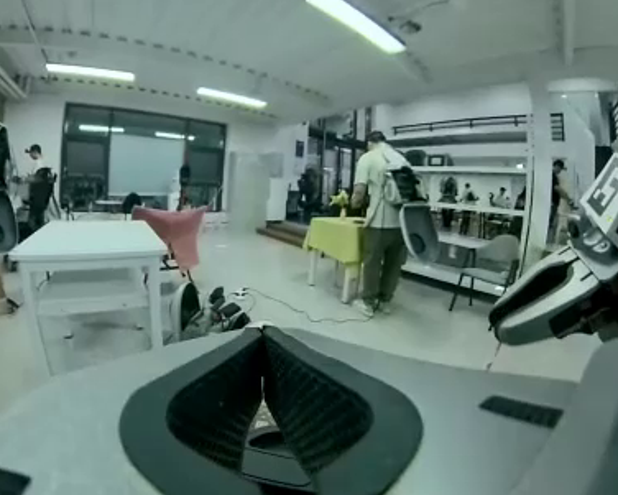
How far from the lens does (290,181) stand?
19.100 feet

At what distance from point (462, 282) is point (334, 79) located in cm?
334.8

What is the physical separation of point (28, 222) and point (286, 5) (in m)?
3.62

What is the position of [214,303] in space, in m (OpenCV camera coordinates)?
(-0.531, 0.336, 1.365)

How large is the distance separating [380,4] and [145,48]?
9.247 ft

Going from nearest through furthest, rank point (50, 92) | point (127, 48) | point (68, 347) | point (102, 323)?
point (68, 347)
point (102, 323)
point (127, 48)
point (50, 92)

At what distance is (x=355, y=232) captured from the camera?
223.8 cm

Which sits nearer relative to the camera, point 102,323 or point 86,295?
point 86,295

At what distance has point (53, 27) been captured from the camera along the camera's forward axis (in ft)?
3.76

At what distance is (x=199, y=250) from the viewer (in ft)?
11.78

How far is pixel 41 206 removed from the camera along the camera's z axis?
5.832ft

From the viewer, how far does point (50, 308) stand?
0.64 m

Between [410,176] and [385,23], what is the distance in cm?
169.6

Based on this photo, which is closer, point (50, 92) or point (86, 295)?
point (86, 295)

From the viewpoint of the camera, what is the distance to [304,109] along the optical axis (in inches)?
175.06

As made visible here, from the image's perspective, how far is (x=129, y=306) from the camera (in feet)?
2.81

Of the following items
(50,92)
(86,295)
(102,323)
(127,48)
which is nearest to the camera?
(86,295)

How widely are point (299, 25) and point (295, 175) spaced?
12.826ft

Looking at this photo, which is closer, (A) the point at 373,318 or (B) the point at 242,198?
(A) the point at 373,318

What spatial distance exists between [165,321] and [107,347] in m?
0.50

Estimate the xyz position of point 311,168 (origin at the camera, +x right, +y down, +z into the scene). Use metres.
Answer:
(0.096, -1.837, 5.665)

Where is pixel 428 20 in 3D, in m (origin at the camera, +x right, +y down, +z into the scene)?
(1.346, -2.186, 1.853)

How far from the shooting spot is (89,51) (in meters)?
1.65
